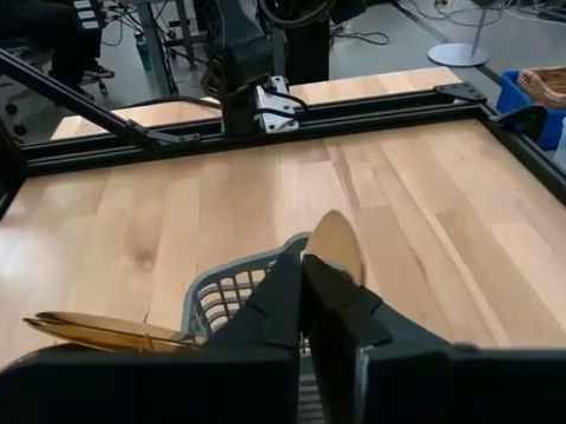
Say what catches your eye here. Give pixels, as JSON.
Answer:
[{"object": "gold spoon", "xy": [336, 246]}]

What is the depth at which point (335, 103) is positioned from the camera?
0.650 m

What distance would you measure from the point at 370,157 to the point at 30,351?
47.2cm

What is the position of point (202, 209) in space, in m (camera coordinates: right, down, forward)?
(-0.106, -0.004, 0.499)

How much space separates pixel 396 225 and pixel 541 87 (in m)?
1.972

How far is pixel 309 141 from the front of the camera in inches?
23.51

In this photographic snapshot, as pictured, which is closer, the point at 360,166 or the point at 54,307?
the point at 54,307

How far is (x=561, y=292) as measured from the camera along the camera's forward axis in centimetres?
37.7

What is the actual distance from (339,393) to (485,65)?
10.444 feet

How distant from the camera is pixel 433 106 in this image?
62.0 cm

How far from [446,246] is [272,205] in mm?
206

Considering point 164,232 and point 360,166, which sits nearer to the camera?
point 164,232

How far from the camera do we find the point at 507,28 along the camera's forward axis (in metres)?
3.216

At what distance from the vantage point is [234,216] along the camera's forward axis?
485 millimetres

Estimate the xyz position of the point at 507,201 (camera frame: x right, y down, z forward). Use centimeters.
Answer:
(26.6, -1.2, 47.1)

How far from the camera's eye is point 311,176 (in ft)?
1.752

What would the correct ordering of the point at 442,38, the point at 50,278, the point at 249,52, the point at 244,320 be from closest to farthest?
1. the point at 244,320
2. the point at 50,278
3. the point at 249,52
4. the point at 442,38

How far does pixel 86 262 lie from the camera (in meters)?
0.442
